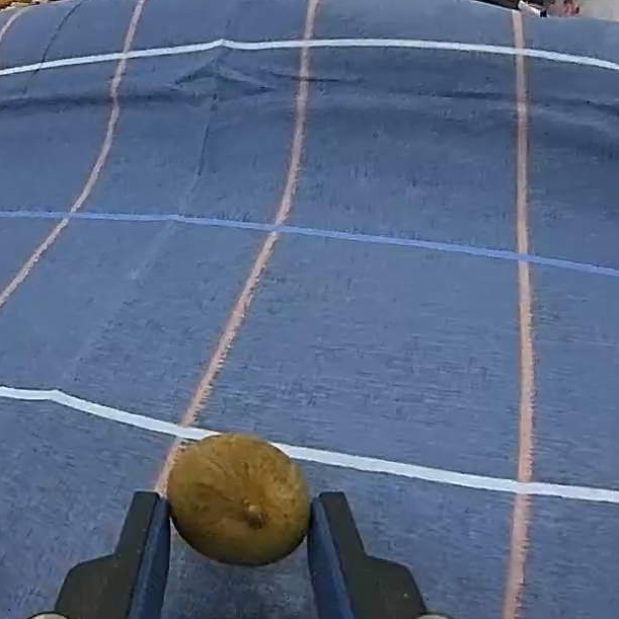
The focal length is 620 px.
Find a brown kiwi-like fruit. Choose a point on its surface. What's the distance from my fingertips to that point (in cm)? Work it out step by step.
Where the fingertips would meet: at (238, 520), depth ≈ 12.9 cm
Brown kiwi-like fruit: at (239, 500), depth ≈ 11.2 cm
Forward = object depth − fingertip depth = 11.2 − 12.9 = -1.7 cm
Right of the fingertips ≈ 0.0 cm
Down from the fingertips ≈ -0.9 cm
Total distance = √(forward² + right² + down²) = √((-1.7)² + 0.0² + (-0.9)²) = 1.9 cm
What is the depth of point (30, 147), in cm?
28.3
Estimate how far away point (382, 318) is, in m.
0.185
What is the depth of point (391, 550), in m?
0.134
